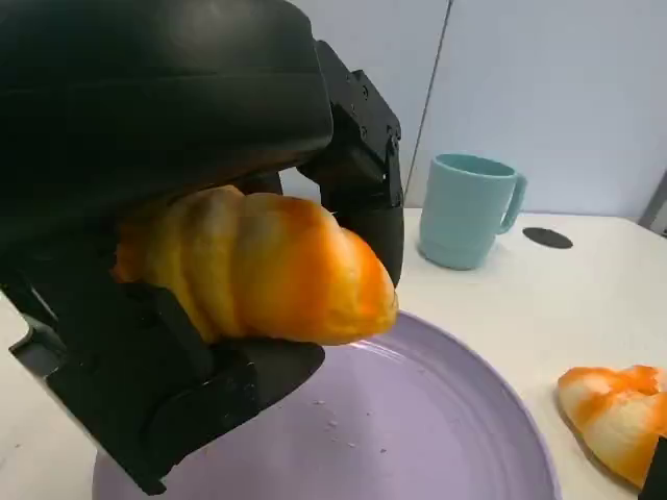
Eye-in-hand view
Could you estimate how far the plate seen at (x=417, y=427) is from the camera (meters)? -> 0.224 metres.
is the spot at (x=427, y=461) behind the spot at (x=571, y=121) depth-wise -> Nope.
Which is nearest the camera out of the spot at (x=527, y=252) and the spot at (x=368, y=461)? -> The spot at (x=368, y=461).
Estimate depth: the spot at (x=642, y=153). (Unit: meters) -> 0.536 metres.
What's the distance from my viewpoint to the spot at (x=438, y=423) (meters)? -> 0.228 metres.
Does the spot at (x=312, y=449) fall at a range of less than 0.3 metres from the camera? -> Yep.
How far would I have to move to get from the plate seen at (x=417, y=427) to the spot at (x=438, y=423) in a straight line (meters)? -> 0.013 metres.
